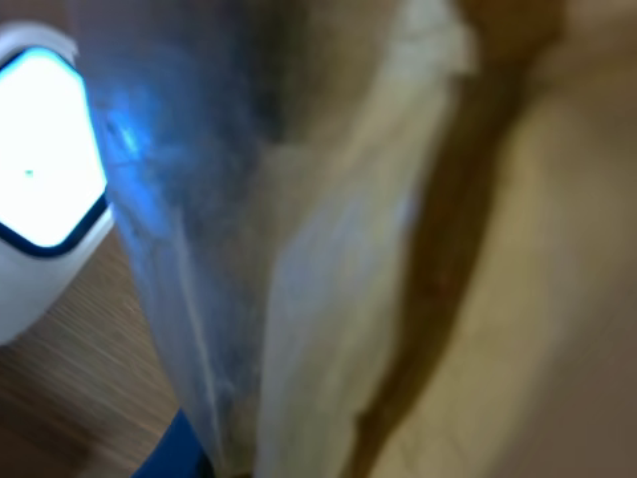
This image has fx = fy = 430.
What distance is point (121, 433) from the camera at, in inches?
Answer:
About 10in.
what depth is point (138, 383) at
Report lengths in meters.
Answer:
Roughly 0.26m.
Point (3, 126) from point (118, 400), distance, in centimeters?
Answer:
Straight line: 16cm.
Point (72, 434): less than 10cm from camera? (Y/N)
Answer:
N
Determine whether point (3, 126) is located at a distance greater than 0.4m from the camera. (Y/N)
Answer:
N
